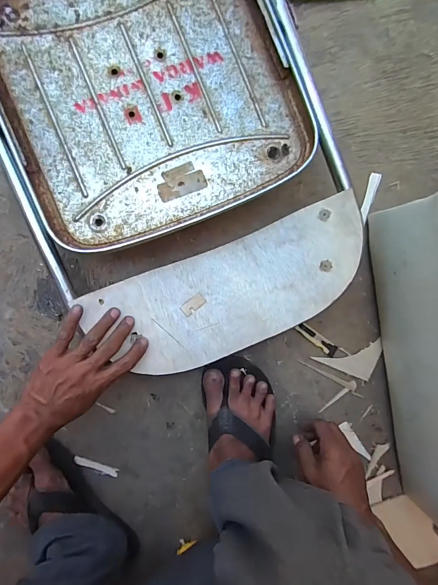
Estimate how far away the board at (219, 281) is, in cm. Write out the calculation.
Opposite edges: (82, 329), (361, 218)
True size ~ 44.5 cm
Apparent size = sqrt((361 - 82)**2 + (329 - 218)**2) = 300 px
Focal length ~ 320 px
Depth = focal length * true size / apparent size = 320 * 44.5 / 300 = 47.5 cm
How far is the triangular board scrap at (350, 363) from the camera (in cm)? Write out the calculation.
Opposite edges: (310, 357), (380, 338)
True size ~ 12.7 cm
Apparent size = sqrt((380 - 310)**2 + (357 - 338)**2) = 73 px
Depth = focal length * true size / apparent size = 320 * 12.7 / 73 = 55.7 cm
